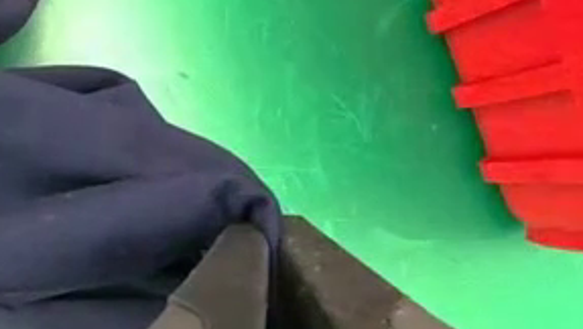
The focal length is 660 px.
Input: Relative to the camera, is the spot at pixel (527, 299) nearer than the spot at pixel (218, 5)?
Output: No
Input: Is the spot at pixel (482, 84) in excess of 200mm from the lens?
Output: Yes
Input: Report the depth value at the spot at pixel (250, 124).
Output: 252mm
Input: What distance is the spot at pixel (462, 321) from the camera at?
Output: 283mm
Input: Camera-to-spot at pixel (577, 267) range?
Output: 308mm
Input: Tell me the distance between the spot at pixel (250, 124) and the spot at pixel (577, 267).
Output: 161mm
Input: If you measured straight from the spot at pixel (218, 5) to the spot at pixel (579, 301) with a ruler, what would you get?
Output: 201mm
